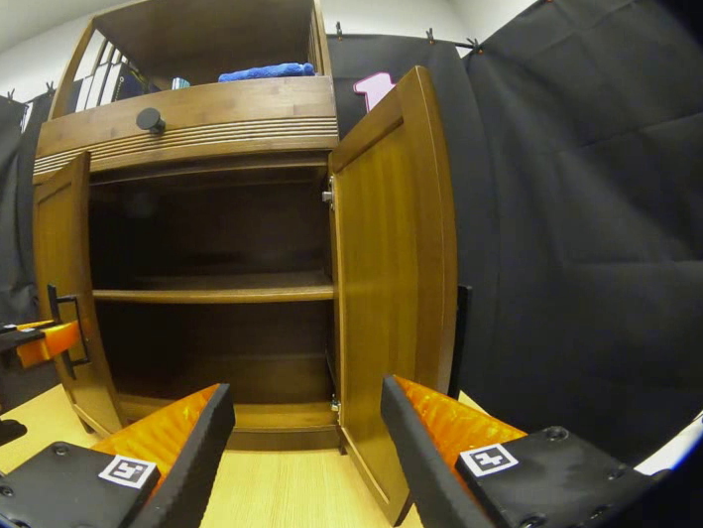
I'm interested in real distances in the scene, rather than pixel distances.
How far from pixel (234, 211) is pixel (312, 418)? 63.8 cm.
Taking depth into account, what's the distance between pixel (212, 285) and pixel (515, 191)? 105.6 cm.
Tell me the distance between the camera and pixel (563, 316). 87.2 cm.
